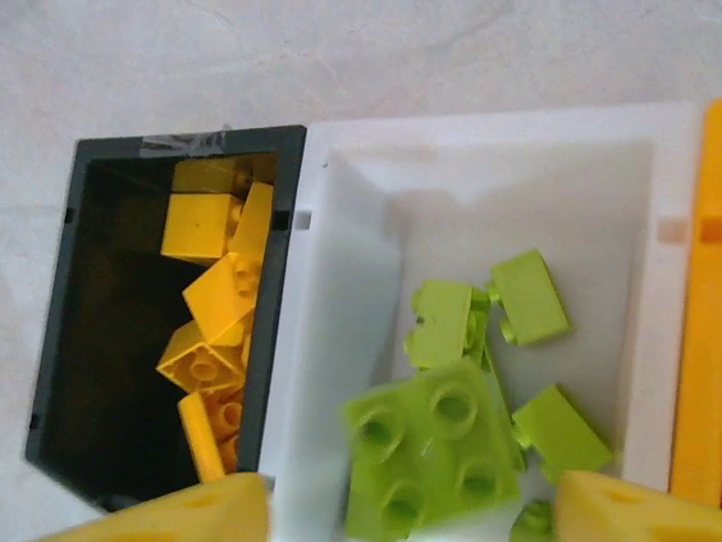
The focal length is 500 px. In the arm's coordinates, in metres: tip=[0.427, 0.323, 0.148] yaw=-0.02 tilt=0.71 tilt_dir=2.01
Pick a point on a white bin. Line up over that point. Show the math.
White bin: pixel (488, 130)
Going straight down, the gripper lands at: (507, 445)
Offset right in the picture ~ 0.007 m, ignoring height (the point only appears left of the landing spot because of the viewpoint)
Offset up in the picture ~ 0.097 m
Picture right, in the arm's axes = (cos(yaw), sin(yaw)) = (cos(-0.02), sin(-0.02)) = (1.000, -0.020)
Picture up, in the arm's axes = (-sin(yaw), cos(yaw)) = (0.020, 1.000)
Move = offset right * picture right + offset up * picture up = 0.007 * (1.000, -0.020) + 0.097 * (0.020, 1.000) = (0.009, 0.097) m
New position = tip + move = (0.427, 0.323) + (0.009, 0.097) = (0.436, 0.420) m
Length of the move = sqrt(0.009**2 + 0.097**2) = 0.097 m
Lined up already (within 0.02 m)? 0.097 >= 0.02, so no
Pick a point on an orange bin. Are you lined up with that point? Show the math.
Orange bin: pixel (711, 322)
Going straight down, the gripper lands at: (507, 445)
Offset right in the picture ~ 0.060 m
Offset up in the picture ~ 0.036 m
Picture right, in the arm's axes = (cos(yaw), sin(yaw)) = (cos(-0.02), sin(-0.02)) = (1.000, -0.020)
Picture up, in the arm's axes = (-sin(yaw), cos(yaw)) = (0.020, 1.000)
Move = offset right * picture right + offset up * picture up = 0.060 * (1.000, -0.020) + 0.036 * (0.020, 1.000) = (0.061, 0.035) m
New position = tip + move = (0.427, 0.323) + (0.061, 0.035) = (0.488, 0.358) m
Length of the move = sqrt(0.061**2 + 0.035**2) = 0.070 m
Lined up (within 0.02 m)? 0.070 >= 0.02, so no
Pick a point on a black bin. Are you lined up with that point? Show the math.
Black bin: pixel (50, 322)
Going straight down, the gripper lands at: (507, 445)
Offset right in the picture ~ -0.185 m
Offset up in the picture ~ 0.050 m
Picture right, in the arm's axes = (cos(yaw), sin(yaw)) = (cos(-0.02), sin(-0.02)) = (1.000, -0.020)
Picture up, in the arm's axes = (-sin(yaw), cos(yaw)) = (0.020, 1.000)
Move = offset right * picture right + offset up * picture up = -0.185 * (1.000, -0.020) + 0.050 * (0.020, 1.000) = (-0.184, 0.054) m
New position = tip + move = (0.427, 0.323) + (-0.184, 0.054) = (0.243, 0.377) m
Length of the move = sqrt((-0.184)**2 + 0.054**2) = 0.192 m
Lined up (within 0.02 m)? 0.192 >= 0.02, so no
